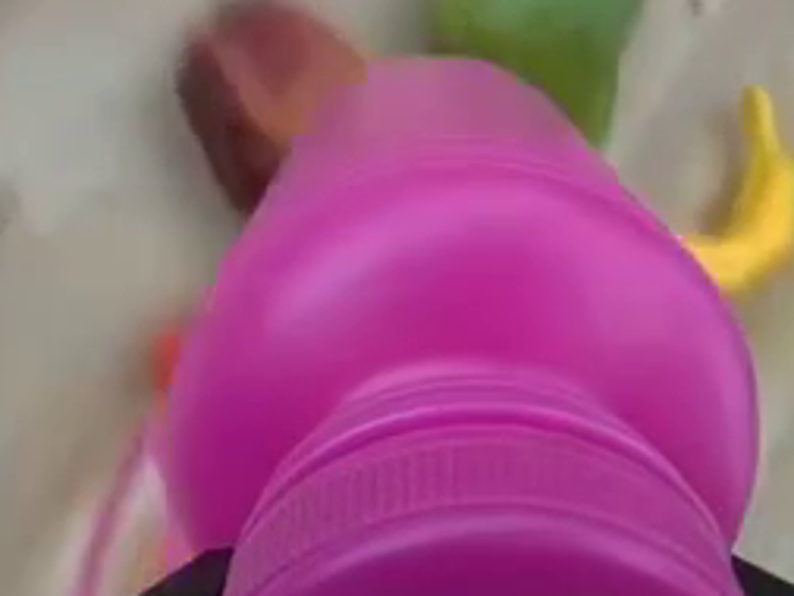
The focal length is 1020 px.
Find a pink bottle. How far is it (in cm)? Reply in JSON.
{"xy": [462, 443], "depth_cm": 8.4}
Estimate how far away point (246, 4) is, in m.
0.31
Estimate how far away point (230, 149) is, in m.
0.31
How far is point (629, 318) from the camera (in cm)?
10.7
